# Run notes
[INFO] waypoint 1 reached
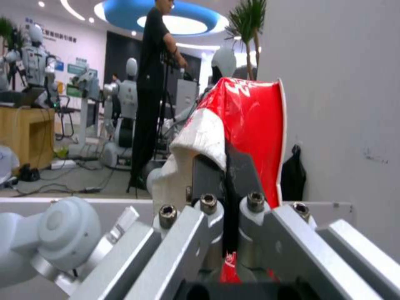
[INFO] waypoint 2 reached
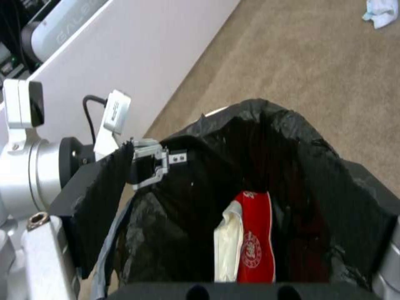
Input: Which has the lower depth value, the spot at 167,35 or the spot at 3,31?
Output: the spot at 167,35
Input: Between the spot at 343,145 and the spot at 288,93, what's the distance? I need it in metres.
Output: 0.25 m
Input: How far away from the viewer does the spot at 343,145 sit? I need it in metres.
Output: 0.63 m
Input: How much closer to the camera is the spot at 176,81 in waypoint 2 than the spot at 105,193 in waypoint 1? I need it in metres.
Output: 0.99 m
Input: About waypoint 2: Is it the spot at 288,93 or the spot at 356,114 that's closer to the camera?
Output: the spot at 356,114
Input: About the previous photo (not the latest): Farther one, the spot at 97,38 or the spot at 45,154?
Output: the spot at 97,38
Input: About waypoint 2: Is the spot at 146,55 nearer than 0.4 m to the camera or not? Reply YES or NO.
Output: NO
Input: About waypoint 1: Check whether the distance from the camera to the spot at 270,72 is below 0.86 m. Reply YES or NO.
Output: NO
